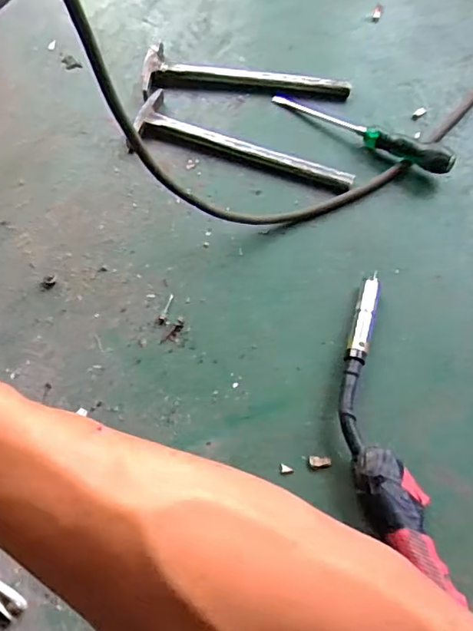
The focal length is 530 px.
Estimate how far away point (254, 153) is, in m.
0.730
